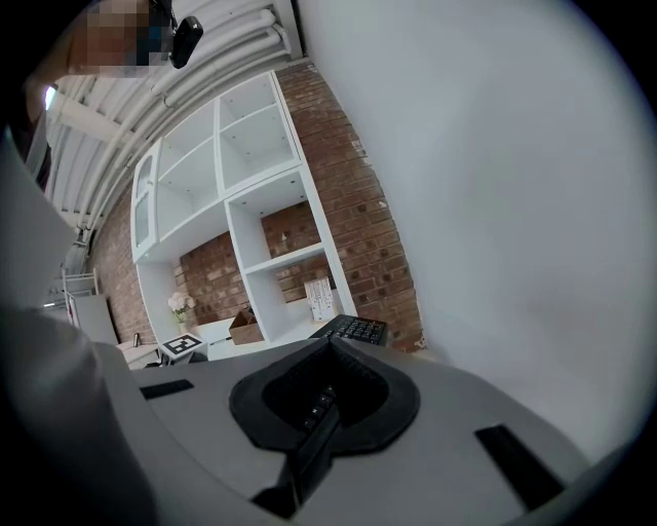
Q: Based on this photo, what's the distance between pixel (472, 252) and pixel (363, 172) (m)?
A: ~0.610 metres
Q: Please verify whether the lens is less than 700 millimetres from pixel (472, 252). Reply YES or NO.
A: YES.
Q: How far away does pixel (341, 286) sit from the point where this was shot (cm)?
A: The camera is 41.7 centimetres from pixel (341, 286).
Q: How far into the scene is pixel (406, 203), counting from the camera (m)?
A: I'd say 0.548 metres.
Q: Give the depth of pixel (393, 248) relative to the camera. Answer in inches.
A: 27.7 inches, roughly.
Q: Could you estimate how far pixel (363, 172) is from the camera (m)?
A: That's 0.703 metres.
